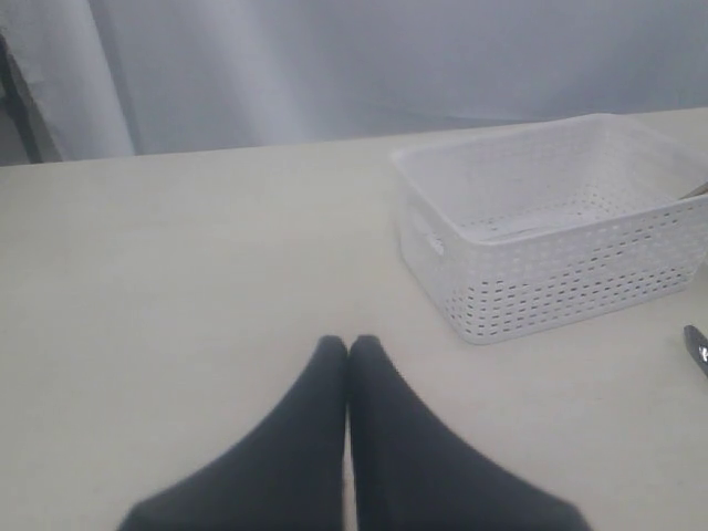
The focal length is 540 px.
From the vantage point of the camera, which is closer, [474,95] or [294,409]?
[294,409]

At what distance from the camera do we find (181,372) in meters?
0.377

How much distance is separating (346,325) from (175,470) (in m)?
0.148

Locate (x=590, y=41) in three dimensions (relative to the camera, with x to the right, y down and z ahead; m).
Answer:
(0.338, -0.283, 0.780)

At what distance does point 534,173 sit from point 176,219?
1.140 ft

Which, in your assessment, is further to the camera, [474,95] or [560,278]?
[474,95]

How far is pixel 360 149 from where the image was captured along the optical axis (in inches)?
26.18

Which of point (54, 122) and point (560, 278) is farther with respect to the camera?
point (54, 122)

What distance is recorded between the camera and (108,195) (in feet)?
1.961

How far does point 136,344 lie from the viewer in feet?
1.319

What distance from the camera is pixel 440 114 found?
2.711ft

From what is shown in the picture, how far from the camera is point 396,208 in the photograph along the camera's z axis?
21.03 inches

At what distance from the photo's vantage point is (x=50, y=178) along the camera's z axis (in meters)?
0.635

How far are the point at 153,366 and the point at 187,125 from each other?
492 millimetres

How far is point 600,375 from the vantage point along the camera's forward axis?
1.157 ft

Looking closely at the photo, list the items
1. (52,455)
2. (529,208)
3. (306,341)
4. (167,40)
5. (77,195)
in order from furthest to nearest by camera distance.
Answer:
(167,40), (77,195), (529,208), (306,341), (52,455)

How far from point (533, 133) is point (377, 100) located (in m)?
0.361

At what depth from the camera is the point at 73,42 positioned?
674 mm

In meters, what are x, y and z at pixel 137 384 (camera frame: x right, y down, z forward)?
(-0.144, 0.097, 0.369)

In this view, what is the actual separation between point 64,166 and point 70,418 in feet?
1.342

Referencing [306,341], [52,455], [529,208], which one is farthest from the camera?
[529,208]

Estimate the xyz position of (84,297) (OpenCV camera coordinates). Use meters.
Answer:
(-0.219, 0.046, 0.451)

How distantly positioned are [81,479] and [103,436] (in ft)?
0.093
